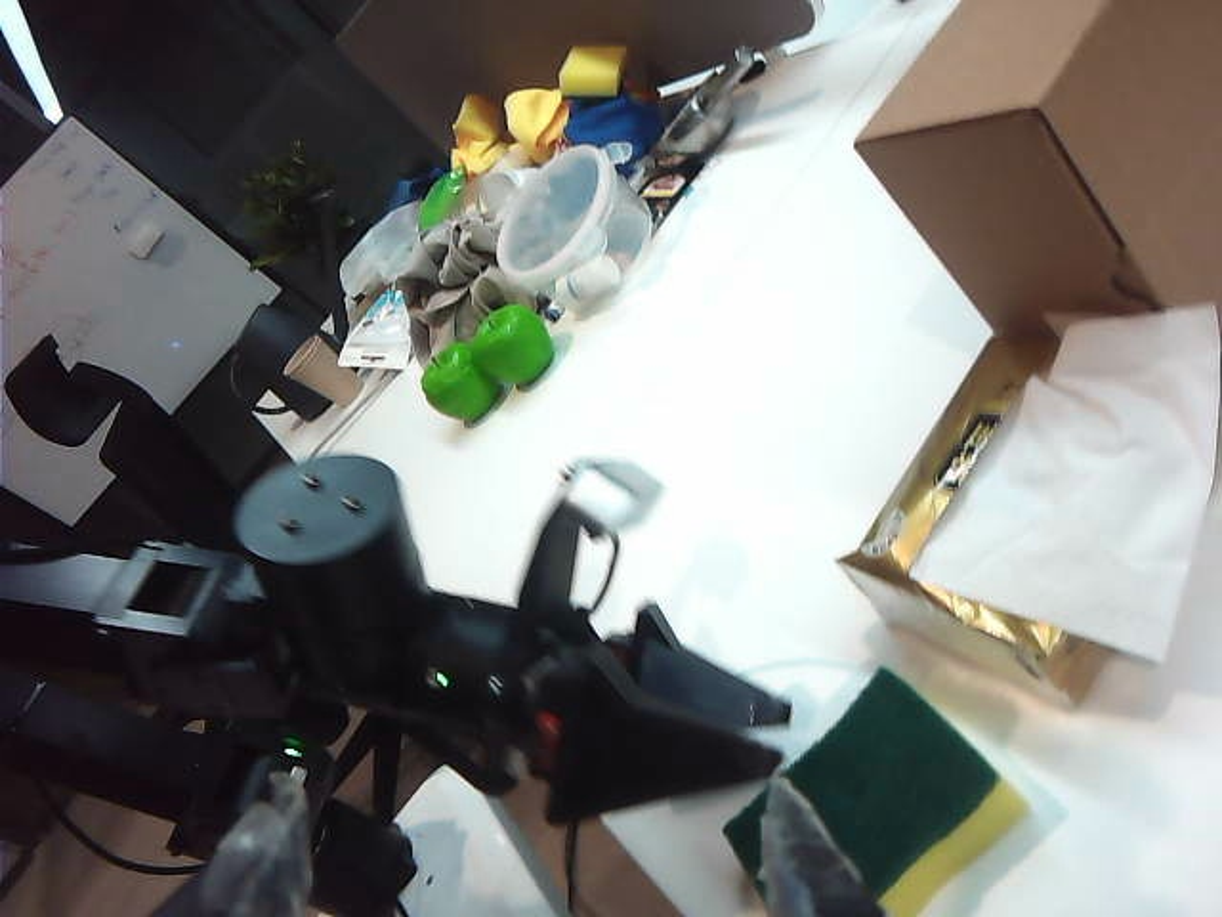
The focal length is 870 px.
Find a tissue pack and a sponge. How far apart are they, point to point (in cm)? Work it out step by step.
Tissue pack: pixel (993, 554), depth ≈ 32.8 cm
Sponge: pixel (898, 791), depth ≈ 33.4 cm
Gap across the image ≈ 9.7 cm
Depth gap = 33.4 - 32.8 = 0.6 cm
Total distance = √(gap across the image² + depth gap²) = √(9.7² + 0.6²) = 9.7 cm
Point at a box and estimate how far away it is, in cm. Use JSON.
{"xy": [1032, 155], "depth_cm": 29.8}
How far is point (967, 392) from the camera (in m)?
0.385
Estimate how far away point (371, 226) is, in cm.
160.2
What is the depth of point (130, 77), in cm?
334.6
